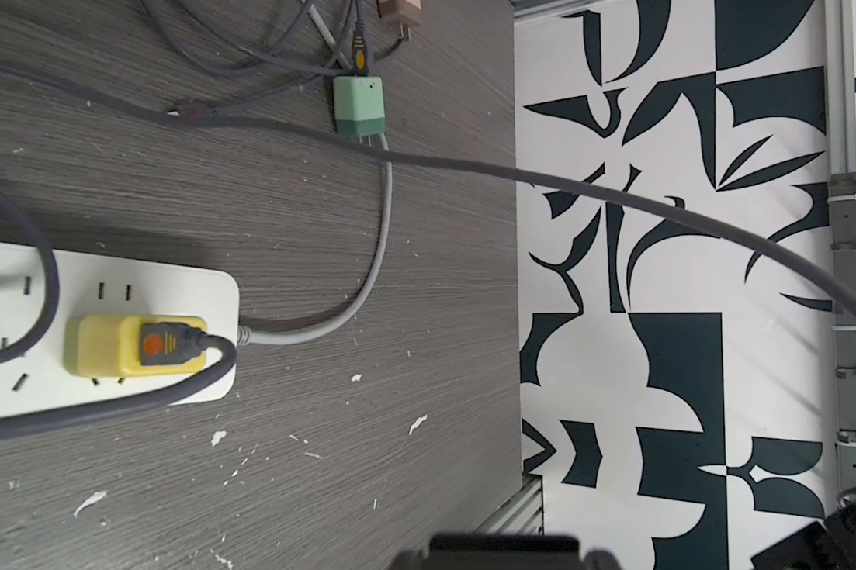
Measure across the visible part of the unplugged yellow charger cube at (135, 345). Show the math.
Physical size: about 2.5 cm
Edge pixels: (135, 315), (135, 376)
Size in pixels = 376 - 315 = 61 px
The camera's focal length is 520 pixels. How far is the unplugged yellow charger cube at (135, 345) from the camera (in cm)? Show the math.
Distance = focal length * physical size / size in pixels = 520 * 2.5 / 61 = 21.3 cm
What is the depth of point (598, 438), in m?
0.834
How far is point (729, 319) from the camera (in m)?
0.751
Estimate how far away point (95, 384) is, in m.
0.249
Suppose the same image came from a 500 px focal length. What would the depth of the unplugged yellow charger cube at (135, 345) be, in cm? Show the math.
Distance = focal length * physical size / size in pixels = 500 * 2.5 / 61 = 20.5 cm
